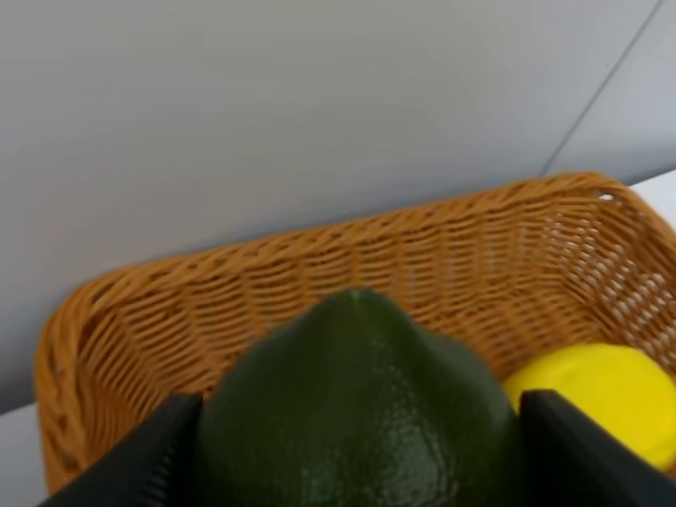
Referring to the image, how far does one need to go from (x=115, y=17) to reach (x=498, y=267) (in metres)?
0.250

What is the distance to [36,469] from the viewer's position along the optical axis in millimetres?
278

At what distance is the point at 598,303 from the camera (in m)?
0.393

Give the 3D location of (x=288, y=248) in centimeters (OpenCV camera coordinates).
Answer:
(-2.7, -0.4, 31.1)

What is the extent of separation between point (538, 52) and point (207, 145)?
0.644ft

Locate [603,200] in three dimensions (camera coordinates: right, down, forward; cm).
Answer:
(15.9, -3.5, 39.5)

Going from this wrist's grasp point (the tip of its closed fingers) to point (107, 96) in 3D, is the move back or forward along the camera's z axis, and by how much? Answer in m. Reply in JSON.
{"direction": "forward", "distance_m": 0.115}

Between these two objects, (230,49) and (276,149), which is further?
(276,149)

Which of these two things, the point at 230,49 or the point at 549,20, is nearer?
the point at 230,49

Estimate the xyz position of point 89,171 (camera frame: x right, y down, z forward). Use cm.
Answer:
(-10.3, -3.5, 26.1)

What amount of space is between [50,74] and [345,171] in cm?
16.8

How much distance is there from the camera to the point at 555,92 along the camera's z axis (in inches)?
15.90

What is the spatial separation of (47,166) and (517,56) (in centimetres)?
24.5

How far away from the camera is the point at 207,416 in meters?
0.099

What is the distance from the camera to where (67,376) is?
0.250m

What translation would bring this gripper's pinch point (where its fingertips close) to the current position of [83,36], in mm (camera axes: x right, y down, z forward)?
(-90, -104, 92)

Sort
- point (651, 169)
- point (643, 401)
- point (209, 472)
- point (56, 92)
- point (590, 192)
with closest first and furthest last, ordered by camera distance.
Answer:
1. point (209, 472)
2. point (56, 92)
3. point (643, 401)
4. point (590, 192)
5. point (651, 169)

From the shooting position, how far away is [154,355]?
306mm

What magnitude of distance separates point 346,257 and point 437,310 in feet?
0.244

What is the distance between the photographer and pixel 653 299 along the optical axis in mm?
373

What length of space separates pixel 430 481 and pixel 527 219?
12.23 inches

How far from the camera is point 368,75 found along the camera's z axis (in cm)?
30.3

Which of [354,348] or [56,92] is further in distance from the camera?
[56,92]

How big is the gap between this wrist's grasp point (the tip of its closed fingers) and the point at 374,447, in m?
0.039

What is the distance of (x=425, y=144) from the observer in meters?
0.373

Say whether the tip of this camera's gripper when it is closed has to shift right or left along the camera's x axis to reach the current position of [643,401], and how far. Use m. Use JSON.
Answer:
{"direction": "right", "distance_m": 0.137}

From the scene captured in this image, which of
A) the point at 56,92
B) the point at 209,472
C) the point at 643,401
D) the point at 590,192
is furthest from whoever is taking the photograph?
the point at 590,192
